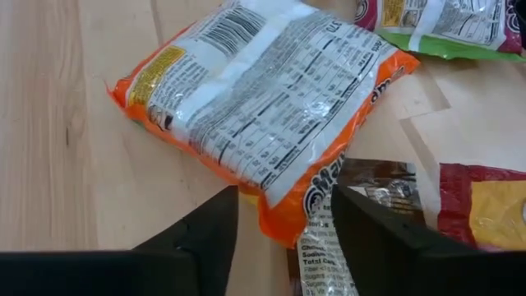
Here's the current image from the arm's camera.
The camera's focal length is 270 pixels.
1. Along the approach axis only, how far from the fingertips to the orange-edged packet near (256, 91)?
28 mm
2. Give me the in-plane correction for aiming the gripper at the orange-edged packet near (256, 91).
14 mm left; 39 mm up
